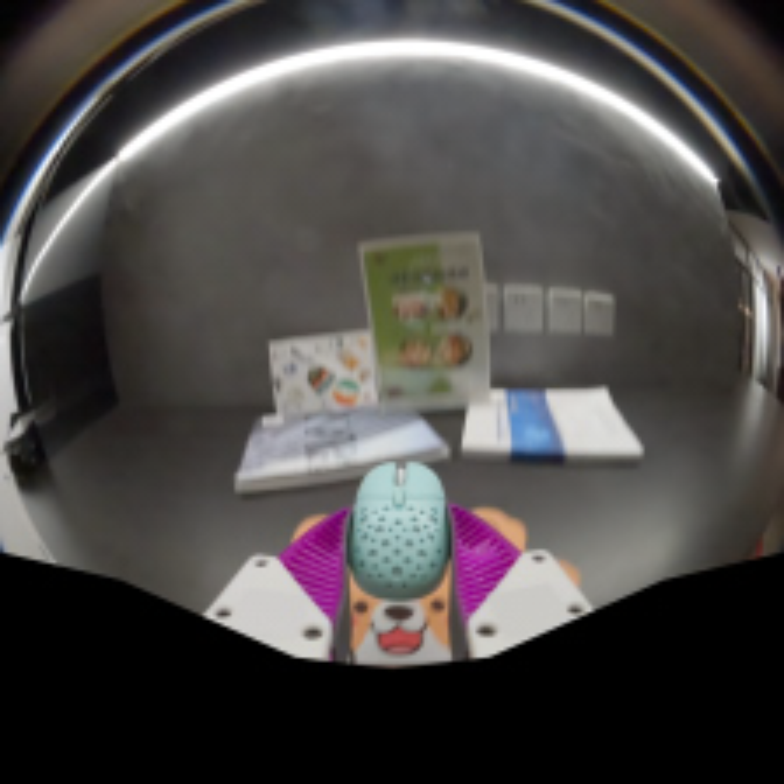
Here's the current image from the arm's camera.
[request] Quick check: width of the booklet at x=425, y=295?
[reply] 0.205 meters
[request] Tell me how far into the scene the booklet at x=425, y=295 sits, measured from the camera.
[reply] 0.510 meters
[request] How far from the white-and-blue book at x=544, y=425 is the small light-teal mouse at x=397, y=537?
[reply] 0.416 meters
